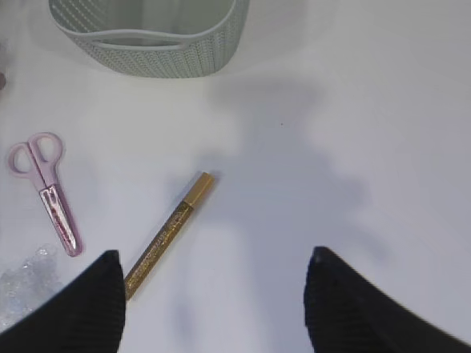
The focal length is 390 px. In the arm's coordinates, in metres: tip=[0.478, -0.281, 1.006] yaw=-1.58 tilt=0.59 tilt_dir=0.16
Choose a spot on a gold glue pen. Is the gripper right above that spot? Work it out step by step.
Gold glue pen: at (203, 186)
Spot straight below the gripper: (235, 245)
Offset right in the picture ≈ -0.028 m
Offset up in the picture ≈ 0.052 m
Picture right, in the arm's axes = (cos(yaw), sin(yaw)) = (cos(-1.58), sin(-1.58)) = (-0.009, -1.000)
Picture up, in the arm's axes = (-sin(yaw), cos(yaw)) = (1.000, -0.009)
Move = offset right × picture right + offset up × picture up = -0.028 × (-0.009, -1.000) + 0.052 × (1.000, -0.009) = (0.052, 0.028) m
Goal = tip + move = (0.478, -0.281) + (0.052, 0.028) = (0.530, -0.253) m
Length of the move = √(0.052² + 0.028²) = 0.059 m
Lined up (within 0.02 m)? 0.059 ≥ 0.02, so no
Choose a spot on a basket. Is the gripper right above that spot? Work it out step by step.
Basket: at (179, 39)
Spot straight below the gripper: (235, 245)
Offset right in the picture ≈ -0.036 m
Offset up in the picture ≈ 0.150 m
Picture right, in the arm's axes = (cos(yaw), sin(yaw)) = (cos(-1.58), sin(-1.58)) = (-0.009, -1.000)
Picture up, in the arm's axes = (-sin(yaw), cos(yaw)) = (1.000, -0.009)
Move = offset right × picture right + offset up × picture up = -0.036 × (-0.009, -1.000) + 0.150 × (1.000, -0.009) = (0.150, 0.035) m
Goal = tip + move = (0.478, -0.281) + (0.150, 0.035) = (0.628, -0.246) m
Length of the move = √(0.150² + 0.035²) = 0.154 m
Lined up (within 0.02 m)? 0.154 ≥ 0.02, so no
